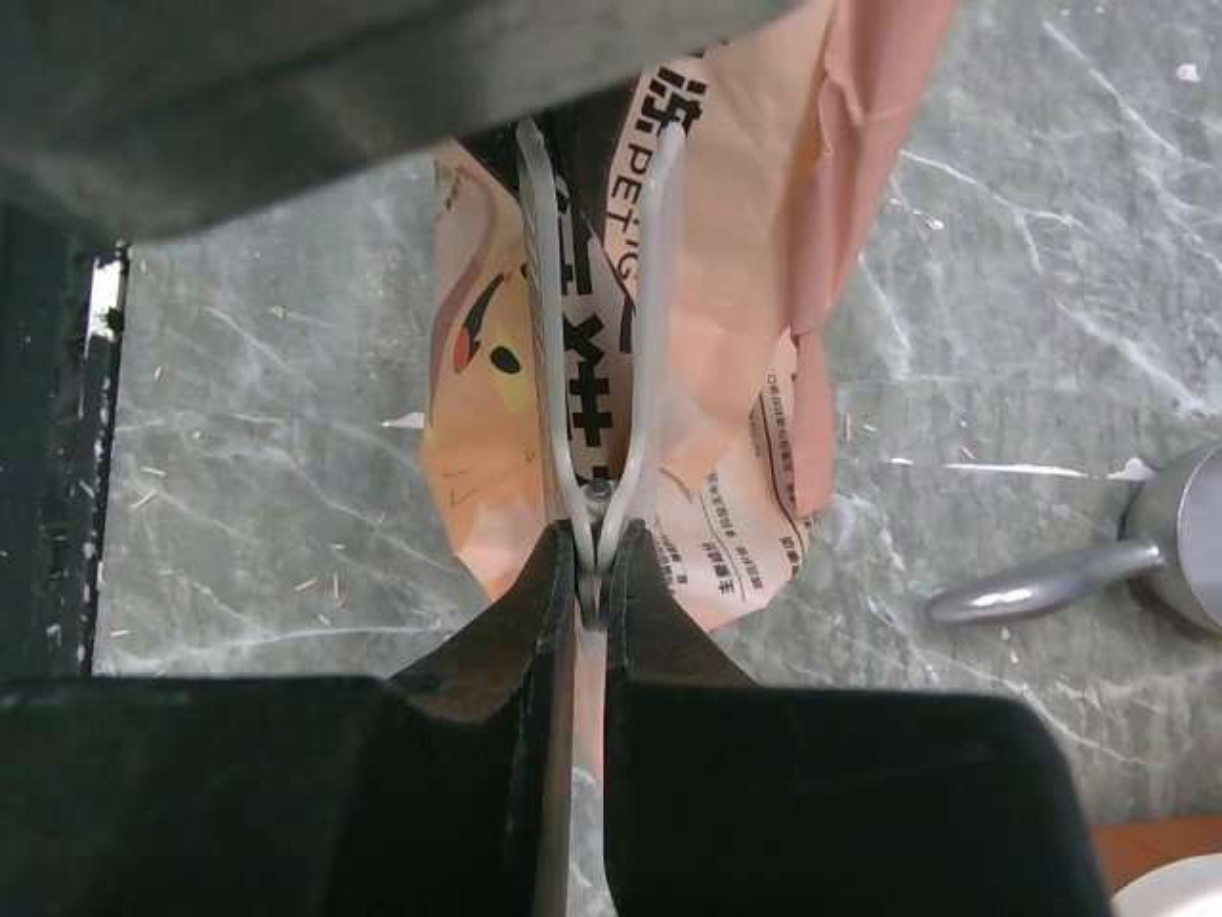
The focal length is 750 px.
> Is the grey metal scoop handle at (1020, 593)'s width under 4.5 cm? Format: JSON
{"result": true}
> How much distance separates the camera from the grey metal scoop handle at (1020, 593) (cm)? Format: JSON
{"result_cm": 26.4}
